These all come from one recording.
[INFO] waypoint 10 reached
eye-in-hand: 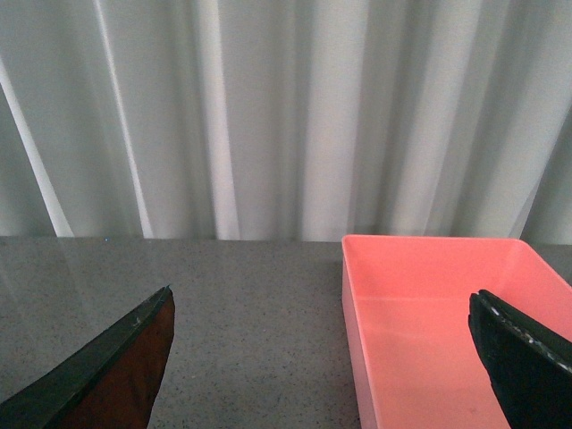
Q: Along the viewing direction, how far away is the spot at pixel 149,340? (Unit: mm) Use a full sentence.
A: The spot at pixel 149,340 sits 85mm from the camera.
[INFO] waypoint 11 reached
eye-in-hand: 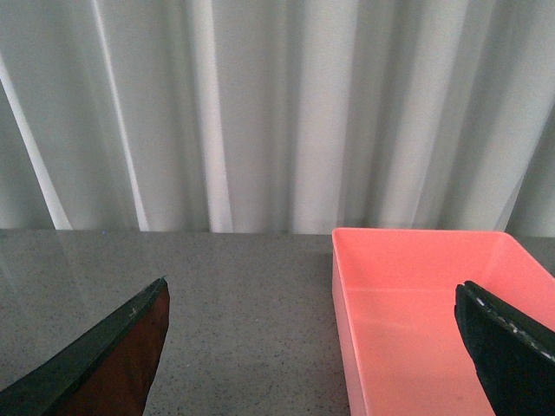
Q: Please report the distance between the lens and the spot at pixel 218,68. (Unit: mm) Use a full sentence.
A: The scene depth at the spot at pixel 218,68 is 501mm.
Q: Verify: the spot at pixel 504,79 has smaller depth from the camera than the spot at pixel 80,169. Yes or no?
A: yes
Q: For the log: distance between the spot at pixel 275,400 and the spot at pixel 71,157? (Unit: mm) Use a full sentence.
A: Between the spot at pixel 275,400 and the spot at pixel 71,157, the distance is 532mm.
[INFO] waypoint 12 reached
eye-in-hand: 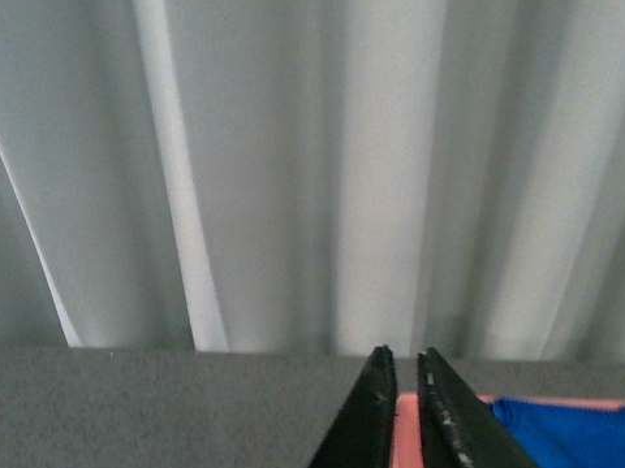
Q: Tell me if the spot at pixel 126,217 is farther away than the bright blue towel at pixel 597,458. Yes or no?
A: yes
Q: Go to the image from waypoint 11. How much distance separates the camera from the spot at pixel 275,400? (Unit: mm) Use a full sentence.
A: Looking through the camera, the spot at pixel 275,400 is about 368mm away.
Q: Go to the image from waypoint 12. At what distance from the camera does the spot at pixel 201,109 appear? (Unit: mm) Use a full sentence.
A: The spot at pixel 201,109 appears at a camera distance of 419mm.
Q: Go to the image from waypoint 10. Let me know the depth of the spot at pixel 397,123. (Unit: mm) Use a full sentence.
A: From the lens, the spot at pixel 397,123 is about 589mm away.
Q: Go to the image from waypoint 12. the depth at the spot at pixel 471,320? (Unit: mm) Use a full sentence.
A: The camera is separated from the spot at pixel 471,320 by 575mm.
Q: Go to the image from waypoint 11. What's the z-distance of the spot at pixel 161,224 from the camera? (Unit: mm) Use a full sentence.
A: In camera coordinates, the spot at pixel 161,224 has a depth of 672mm.
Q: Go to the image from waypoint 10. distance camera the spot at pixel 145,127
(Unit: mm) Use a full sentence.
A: The z-distance from the camera to the spot at pixel 145,127 is 560mm.
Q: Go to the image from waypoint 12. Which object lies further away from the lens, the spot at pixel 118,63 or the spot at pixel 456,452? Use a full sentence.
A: Checking the spot at pixel 118,63 against the spot at pixel 456,452, the farther from the camera turns out to be the spot at pixel 118,63.
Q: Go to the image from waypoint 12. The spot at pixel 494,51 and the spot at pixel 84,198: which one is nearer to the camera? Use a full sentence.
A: Of the two, the spot at pixel 494,51 and the spot at pixel 84,198, the one nearest the camera is the spot at pixel 494,51.
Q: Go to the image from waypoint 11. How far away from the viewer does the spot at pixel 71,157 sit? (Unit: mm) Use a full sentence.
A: The spot at pixel 71,157 appears at a camera distance of 612mm.
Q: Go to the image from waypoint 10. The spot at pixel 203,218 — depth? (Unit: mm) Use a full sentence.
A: The camera sees the spot at pixel 203,218 at a depth of 707mm.
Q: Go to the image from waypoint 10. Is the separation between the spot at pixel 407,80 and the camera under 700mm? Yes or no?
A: yes
